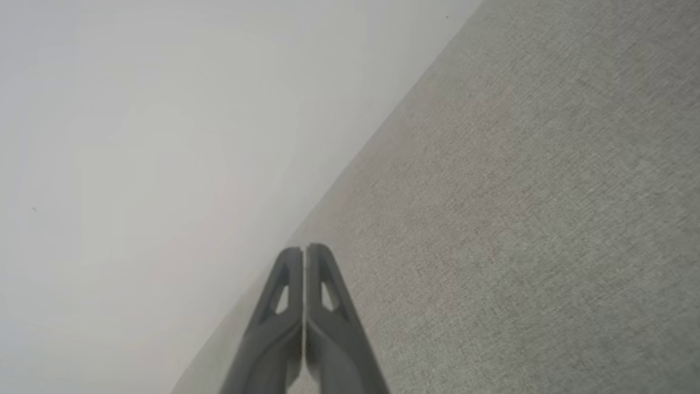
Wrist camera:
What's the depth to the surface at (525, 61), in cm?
Approximately 27.9cm.

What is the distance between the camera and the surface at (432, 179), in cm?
About 30.4cm from the camera.

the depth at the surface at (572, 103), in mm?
Somewhere near 228mm.

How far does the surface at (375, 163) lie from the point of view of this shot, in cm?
Its depth is about 39.7cm.

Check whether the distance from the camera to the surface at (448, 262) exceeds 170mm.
Yes

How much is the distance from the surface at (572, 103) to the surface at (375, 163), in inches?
That's roughly 7.6in.

